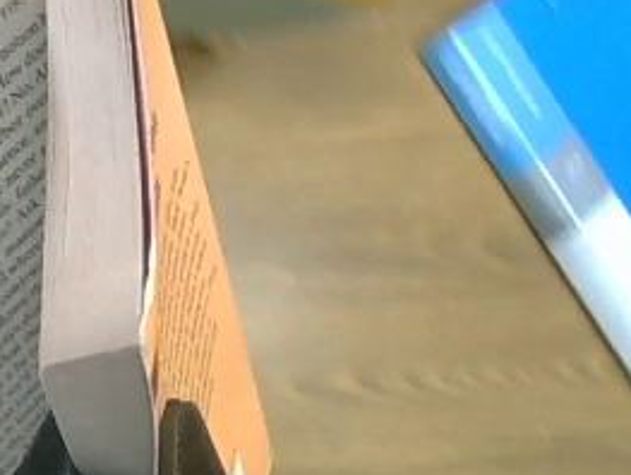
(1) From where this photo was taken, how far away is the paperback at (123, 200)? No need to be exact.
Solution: 0.11 metres
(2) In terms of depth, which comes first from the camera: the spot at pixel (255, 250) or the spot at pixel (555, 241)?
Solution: the spot at pixel (255, 250)
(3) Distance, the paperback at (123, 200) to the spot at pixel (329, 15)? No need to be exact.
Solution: 0.30 metres
